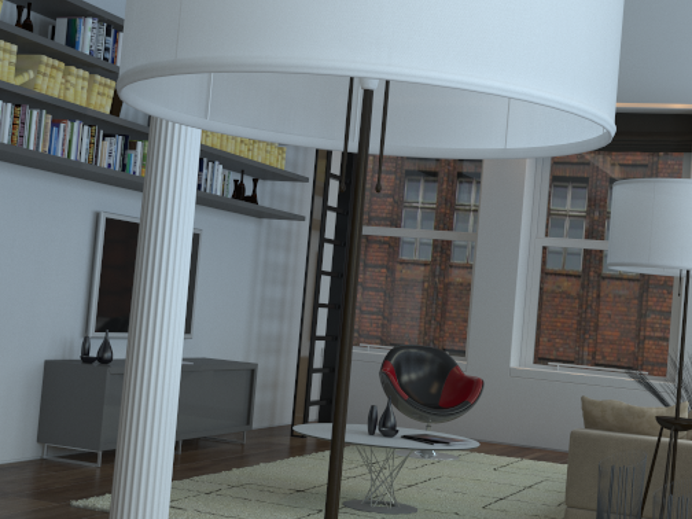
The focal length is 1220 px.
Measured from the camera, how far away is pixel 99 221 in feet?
25.7

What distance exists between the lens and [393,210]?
1157 centimetres

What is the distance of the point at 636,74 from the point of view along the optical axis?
904 cm

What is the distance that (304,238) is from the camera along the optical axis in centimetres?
1084

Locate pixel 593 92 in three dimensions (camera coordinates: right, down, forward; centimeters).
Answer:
(31, -21, 153)

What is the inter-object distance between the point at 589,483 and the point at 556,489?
2.10 m

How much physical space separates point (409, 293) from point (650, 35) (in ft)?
14.0

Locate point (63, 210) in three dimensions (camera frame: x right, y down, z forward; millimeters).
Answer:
(-1738, -301, 7563)

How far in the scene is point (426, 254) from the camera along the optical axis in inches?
448

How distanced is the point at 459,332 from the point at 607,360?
1.39 metres

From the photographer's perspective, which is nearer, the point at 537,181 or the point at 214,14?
the point at 214,14

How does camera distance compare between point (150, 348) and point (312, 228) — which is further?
point (312, 228)

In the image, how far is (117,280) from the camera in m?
8.05

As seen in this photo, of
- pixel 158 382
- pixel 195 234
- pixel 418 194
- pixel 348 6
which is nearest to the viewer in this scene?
pixel 348 6

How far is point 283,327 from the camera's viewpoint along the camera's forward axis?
10564 mm

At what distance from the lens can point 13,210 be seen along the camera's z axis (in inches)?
280

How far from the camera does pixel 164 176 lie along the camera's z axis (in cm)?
389

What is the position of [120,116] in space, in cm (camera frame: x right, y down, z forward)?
(-148, -94, 805)

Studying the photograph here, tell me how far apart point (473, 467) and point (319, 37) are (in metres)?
7.55

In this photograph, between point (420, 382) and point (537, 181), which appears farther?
point (537, 181)

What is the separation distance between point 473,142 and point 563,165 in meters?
9.13

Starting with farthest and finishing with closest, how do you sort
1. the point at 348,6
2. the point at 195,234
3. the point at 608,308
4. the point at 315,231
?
the point at 608,308
the point at 315,231
the point at 195,234
the point at 348,6

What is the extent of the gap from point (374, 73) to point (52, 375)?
21.0 ft
